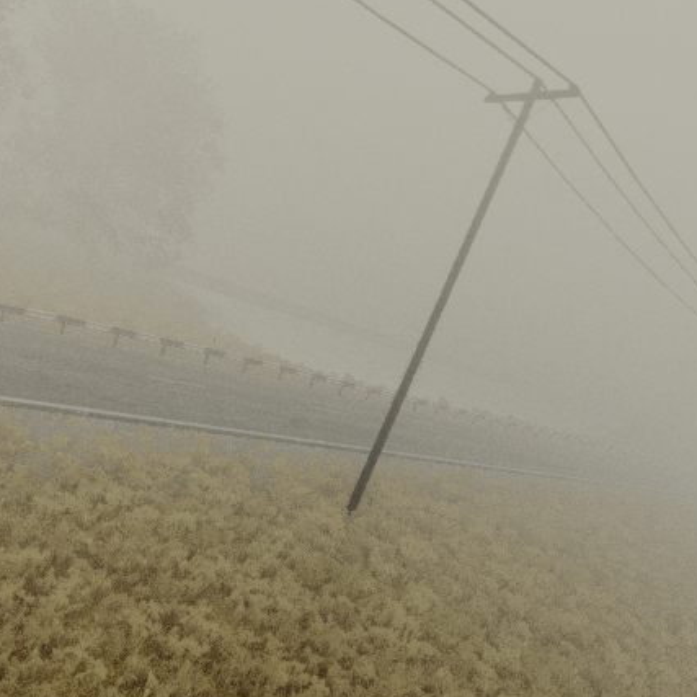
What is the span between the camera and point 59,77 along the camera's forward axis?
3395cm

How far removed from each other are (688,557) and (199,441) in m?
23.1

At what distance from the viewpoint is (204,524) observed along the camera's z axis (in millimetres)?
10622

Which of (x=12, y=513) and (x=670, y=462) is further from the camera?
(x=670, y=462)

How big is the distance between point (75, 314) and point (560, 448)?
112 ft

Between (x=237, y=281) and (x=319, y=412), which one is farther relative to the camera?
(x=237, y=281)

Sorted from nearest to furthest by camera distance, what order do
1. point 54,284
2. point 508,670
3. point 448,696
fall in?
point 448,696 < point 508,670 < point 54,284

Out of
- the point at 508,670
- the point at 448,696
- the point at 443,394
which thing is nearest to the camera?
the point at 448,696

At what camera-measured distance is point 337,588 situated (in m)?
10.9

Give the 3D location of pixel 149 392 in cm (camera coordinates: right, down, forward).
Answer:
(-675, 159, 1775)

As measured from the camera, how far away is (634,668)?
12647 mm

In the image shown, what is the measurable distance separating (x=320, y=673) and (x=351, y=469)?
9.87m

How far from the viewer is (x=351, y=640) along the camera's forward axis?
937cm

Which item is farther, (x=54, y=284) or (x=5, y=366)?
(x=54, y=284)

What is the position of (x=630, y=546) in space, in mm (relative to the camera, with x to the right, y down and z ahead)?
(12058, 8495, 21378)

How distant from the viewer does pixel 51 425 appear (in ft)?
44.3

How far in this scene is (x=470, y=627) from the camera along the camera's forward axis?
1119cm

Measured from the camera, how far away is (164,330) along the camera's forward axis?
28462 mm

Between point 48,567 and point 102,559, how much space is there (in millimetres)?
847

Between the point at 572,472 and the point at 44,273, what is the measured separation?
1328 inches
